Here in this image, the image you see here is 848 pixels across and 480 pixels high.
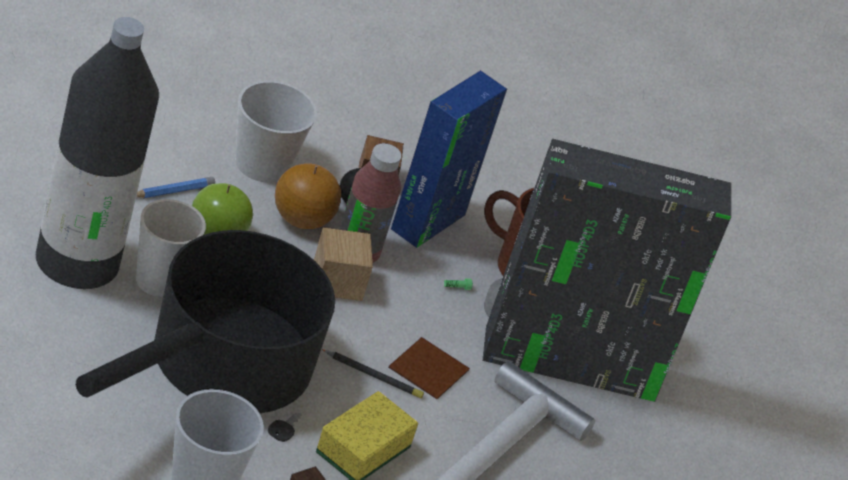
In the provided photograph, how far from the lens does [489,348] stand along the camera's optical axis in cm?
306.6

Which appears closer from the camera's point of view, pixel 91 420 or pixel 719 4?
pixel 91 420

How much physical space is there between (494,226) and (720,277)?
26.8 cm

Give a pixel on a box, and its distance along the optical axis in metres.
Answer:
[606,269], 2.982 metres

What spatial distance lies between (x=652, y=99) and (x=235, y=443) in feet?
2.848

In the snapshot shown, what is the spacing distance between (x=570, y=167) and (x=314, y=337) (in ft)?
0.997

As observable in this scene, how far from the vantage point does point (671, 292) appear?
9.824ft

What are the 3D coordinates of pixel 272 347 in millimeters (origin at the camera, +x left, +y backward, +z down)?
(148, -2880, 105)

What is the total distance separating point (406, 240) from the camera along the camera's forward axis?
125.57 inches

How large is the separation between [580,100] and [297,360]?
681mm

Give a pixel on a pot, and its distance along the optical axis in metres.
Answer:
[234,321], 3.028 metres

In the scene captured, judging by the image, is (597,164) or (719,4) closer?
(597,164)

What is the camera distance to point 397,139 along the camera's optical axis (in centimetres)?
331.5

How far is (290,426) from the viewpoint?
293.7 cm

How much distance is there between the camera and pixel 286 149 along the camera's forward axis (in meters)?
3.169

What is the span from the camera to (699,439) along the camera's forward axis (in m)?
3.070

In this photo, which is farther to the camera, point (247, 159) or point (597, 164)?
point (247, 159)

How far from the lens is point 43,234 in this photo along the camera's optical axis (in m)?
2.999

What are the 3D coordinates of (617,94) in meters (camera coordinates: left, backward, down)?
(-0.228, -3.475, -0.171)
